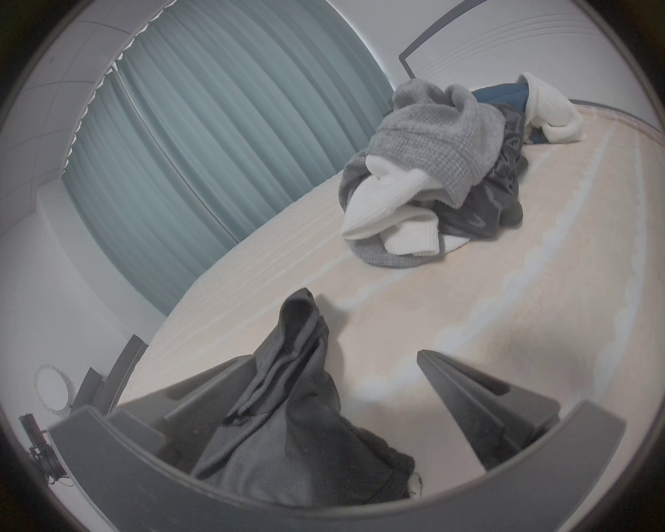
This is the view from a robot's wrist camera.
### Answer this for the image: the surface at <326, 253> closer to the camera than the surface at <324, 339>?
No

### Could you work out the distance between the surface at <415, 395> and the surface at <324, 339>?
7.2 cm

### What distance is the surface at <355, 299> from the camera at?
15.9 cm

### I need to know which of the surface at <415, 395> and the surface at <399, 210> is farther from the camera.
The surface at <399, 210>

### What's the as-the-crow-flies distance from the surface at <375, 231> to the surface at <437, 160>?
7.5 cm

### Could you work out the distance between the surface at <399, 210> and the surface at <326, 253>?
14.2 cm

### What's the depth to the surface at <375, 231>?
14.9 cm

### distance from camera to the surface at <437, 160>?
8.7 cm

